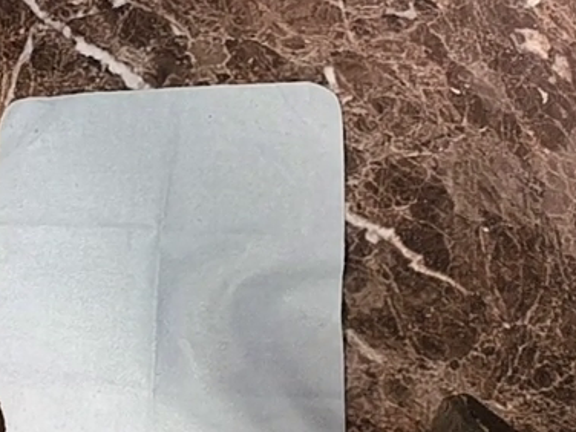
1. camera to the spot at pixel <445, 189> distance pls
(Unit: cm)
From the lens, the spot at pixel <445, 189> is about 17.4 cm away.
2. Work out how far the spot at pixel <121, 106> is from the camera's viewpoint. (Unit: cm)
The camera is separated from the spot at pixel <121, 106> by 18.6 cm.
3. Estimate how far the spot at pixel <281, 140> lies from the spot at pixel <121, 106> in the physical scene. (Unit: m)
From the spot at pixel <121, 106> to the spot at pixel <281, 140> it is 0.061 m.
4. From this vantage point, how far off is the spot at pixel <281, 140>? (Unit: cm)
The estimated depth of the spot at pixel <281, 140> from the camera is 18.0 cm.
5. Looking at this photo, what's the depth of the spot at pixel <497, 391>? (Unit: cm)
The estimated depth of the spot at pixel <497, 391> from the camera is 16.0 cm.
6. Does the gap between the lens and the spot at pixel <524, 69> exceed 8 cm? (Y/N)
Y
